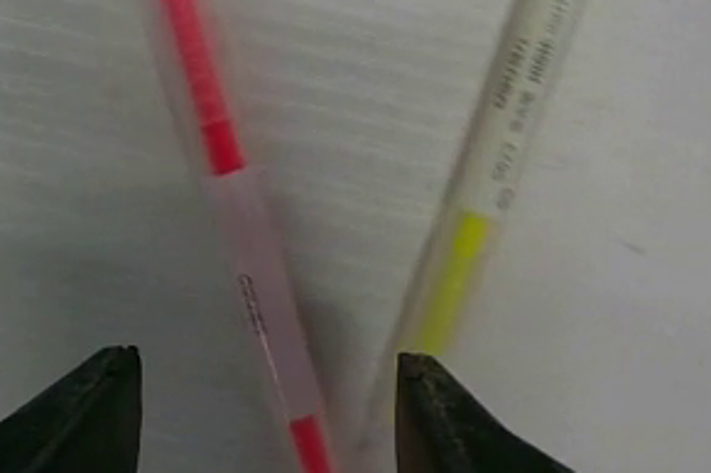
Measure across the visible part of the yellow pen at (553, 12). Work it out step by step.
True span ~ 1.1 cm
Opposite edges: (517, 0), (577, 21)
Span in the image = sqrt((577 - 517)**2 + (21 - 0)**2) = 64 px
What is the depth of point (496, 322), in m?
0.182
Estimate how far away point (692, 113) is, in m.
0.170
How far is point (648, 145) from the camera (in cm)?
17.2
